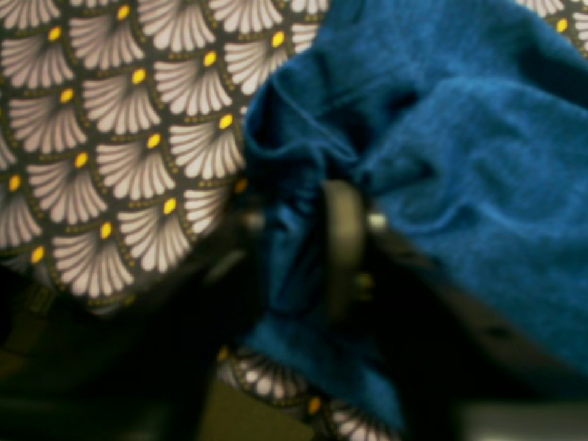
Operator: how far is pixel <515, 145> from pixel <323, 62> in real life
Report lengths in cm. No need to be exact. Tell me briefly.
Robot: That's roughly 7 cm.
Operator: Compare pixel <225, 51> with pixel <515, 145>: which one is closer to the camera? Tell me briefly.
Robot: Pixel <515, 145> is closer to the camera.
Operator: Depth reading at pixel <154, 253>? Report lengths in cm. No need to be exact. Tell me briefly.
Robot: Looks like 13 cm.
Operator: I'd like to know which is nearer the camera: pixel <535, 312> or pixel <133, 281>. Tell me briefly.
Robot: Pixel <535, 312> is closest.
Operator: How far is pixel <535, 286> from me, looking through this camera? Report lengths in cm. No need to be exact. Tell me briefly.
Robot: Estimated at 10 cm.
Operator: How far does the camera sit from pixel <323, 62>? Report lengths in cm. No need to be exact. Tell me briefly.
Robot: Estimated at 11 cm.
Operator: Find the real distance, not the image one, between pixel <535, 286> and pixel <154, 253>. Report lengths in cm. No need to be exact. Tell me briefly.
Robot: Around 13 cm.
